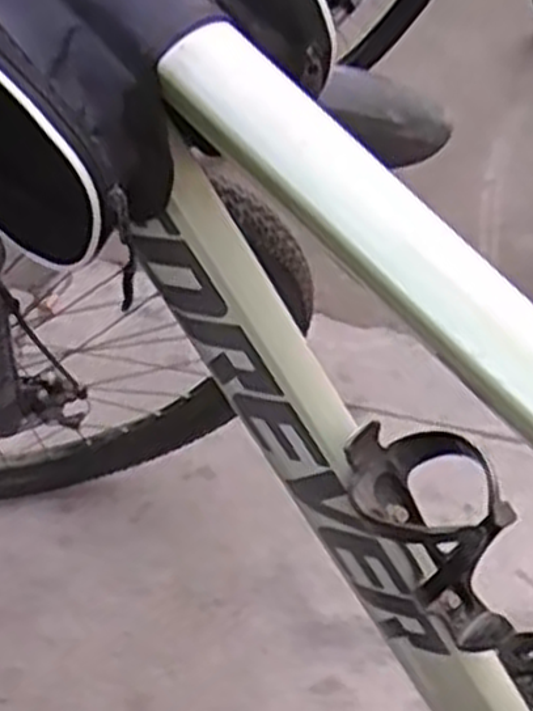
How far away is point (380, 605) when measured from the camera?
22.47 inches

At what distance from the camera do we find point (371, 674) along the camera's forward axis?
1031mm

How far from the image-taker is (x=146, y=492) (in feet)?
3.937

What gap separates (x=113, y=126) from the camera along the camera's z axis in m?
0.424

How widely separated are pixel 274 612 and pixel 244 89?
793mm

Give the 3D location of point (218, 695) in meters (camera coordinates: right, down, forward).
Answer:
(-0.052, 0.366, 1.011)

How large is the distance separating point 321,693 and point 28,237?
2.370 feet

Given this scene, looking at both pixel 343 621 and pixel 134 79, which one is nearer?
pixel 134 79

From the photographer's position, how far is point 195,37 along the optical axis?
410mm

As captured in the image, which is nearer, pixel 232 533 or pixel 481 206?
pixel 232 533

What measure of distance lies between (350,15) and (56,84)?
1.249m

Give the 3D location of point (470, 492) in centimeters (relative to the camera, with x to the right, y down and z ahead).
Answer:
(25.7, 17.5, 122.9)

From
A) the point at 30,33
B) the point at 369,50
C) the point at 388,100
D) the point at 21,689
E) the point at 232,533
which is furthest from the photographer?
the point at 369,50

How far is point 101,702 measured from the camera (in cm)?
99.1

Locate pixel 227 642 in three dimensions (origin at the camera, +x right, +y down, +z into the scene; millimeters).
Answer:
(-44, 322, 1064)

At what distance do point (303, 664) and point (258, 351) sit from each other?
25.12 inches

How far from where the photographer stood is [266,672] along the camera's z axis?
3.407 feet

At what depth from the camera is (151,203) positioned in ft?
1.556

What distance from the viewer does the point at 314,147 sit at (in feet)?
1.326

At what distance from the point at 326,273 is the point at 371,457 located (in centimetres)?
107.2

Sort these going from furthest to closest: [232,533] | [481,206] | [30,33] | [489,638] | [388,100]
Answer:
[481,206] → [232,533] → [388,100] → [489,638] → [30,33]

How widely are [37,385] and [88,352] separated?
82mm

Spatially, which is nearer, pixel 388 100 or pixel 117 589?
pixel 388 100
